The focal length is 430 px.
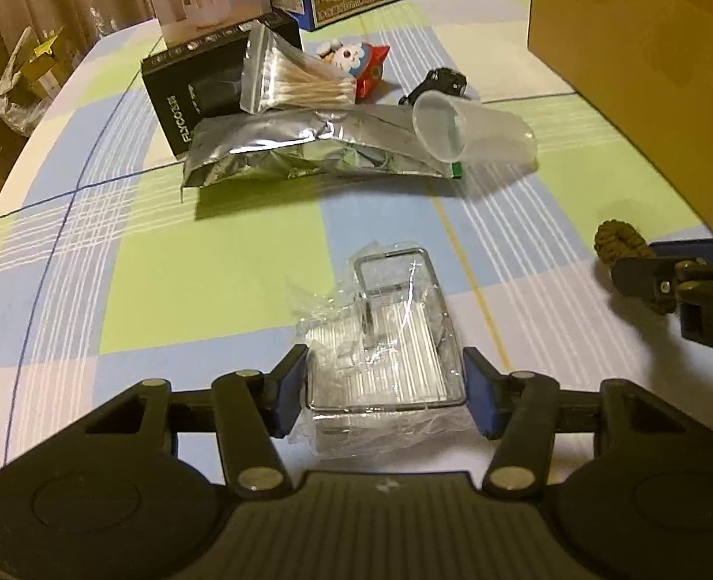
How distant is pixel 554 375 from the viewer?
0.186m

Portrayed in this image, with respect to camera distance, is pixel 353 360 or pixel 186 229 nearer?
pixel 353 360

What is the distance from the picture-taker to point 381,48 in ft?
1.030

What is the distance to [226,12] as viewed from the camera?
42.9cm

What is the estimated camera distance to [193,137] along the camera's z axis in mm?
280

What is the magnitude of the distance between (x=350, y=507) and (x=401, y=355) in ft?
0.325

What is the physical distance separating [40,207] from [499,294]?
1.267 feet

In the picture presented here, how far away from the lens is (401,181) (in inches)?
10.77

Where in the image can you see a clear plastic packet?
(393, 341)

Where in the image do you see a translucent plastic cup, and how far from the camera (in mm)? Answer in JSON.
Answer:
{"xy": [467, 131], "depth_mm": 238}

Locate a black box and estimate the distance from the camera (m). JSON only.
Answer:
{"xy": [197, 88], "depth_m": 0.285}

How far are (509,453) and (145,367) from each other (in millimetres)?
203

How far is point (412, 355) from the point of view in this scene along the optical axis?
154 millimetres

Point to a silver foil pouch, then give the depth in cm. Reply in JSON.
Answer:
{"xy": [307, 151], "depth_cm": 24.5}

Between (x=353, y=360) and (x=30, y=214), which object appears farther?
(x=30, y=214)

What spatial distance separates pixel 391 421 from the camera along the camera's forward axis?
14.2 cm

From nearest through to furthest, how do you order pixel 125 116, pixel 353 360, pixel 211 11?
pixel 353 360
pixel 125 116
pixel 211 11

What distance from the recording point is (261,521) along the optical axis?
0.054 metres

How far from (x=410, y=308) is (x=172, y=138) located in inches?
10.04

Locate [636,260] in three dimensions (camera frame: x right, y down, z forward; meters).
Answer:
(0.125, -0.011, 0.164)

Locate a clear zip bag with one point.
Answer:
(295, 76)

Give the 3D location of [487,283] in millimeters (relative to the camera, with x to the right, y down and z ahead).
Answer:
(69, -3, 221)
